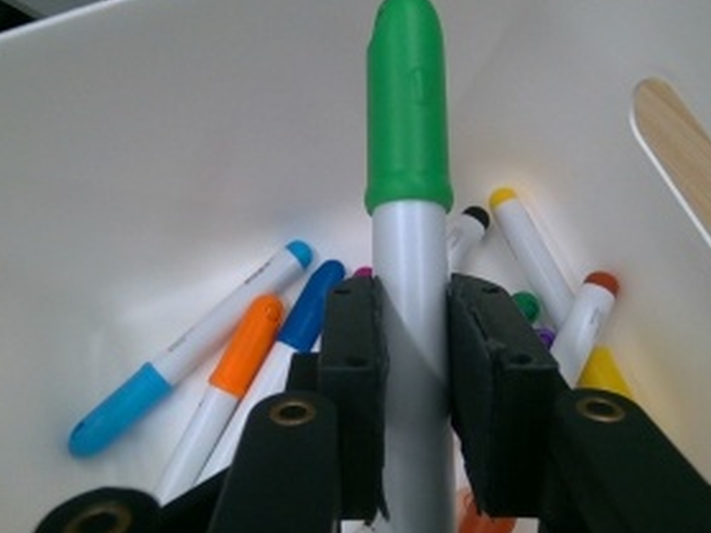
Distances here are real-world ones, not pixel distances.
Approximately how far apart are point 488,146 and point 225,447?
179 millimetres

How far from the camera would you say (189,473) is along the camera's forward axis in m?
0.230

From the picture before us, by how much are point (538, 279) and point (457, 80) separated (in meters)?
0.096

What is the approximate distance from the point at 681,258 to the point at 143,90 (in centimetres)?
19.1

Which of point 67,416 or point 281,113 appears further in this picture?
point 67,416

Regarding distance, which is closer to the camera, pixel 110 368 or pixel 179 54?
pixel 179 54

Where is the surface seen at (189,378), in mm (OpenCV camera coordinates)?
(-76, 52, 253)

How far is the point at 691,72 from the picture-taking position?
0.163m

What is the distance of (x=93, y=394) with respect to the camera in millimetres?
248

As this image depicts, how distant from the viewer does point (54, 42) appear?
0.159m

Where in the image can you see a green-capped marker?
(406,103)

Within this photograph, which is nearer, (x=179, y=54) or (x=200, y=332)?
(x=179, y=54)

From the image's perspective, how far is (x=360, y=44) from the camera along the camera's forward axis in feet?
0.648

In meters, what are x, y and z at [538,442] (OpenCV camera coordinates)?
(0.024, 0.023, 0.072)

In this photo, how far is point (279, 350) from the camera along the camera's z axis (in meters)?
0.246

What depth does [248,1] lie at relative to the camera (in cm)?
16.9

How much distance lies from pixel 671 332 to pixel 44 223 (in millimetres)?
242

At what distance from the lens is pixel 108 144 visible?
0.642 feet
